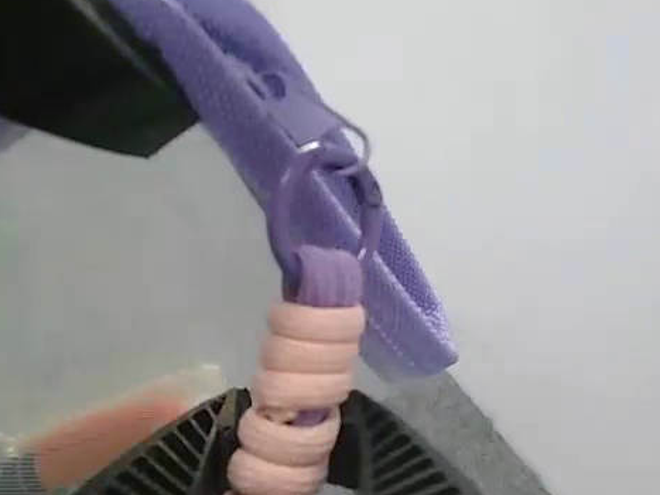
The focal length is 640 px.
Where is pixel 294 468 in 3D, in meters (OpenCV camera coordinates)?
(-0.006, 0.036, 0.103)

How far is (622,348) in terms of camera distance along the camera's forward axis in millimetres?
482

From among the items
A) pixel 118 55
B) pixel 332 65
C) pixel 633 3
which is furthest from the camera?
pixel 332 65

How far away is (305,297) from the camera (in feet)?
0.349

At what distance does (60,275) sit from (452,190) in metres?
0.312

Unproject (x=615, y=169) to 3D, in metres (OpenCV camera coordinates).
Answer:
(0.201, -0.055, 0.464)

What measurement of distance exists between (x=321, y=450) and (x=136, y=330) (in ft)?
0.960

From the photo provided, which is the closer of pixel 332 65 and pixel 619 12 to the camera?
pixel 619 12

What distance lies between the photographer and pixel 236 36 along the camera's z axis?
0.106 meters

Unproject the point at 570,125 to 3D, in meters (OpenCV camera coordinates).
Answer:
(0.173, -0.088, 0.475)

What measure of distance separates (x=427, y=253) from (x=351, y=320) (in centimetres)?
45.4

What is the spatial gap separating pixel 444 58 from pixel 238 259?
22.7cm

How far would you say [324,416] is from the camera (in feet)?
0.360

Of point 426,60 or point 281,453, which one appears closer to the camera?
point 281,453

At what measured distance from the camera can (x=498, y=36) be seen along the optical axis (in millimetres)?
491

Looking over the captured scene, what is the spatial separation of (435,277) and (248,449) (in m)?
0.461

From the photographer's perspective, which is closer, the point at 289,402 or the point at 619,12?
the point at 289,402

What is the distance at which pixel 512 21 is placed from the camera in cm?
48.4

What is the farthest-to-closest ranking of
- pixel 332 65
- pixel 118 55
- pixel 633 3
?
pixel 332 65, pixel 633 3, pixel 118 55

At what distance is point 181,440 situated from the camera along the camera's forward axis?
4.14 inches

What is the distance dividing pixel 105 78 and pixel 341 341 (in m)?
0.054

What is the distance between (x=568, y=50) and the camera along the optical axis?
1.533 feet

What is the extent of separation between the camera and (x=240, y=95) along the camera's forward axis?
4.01 inches
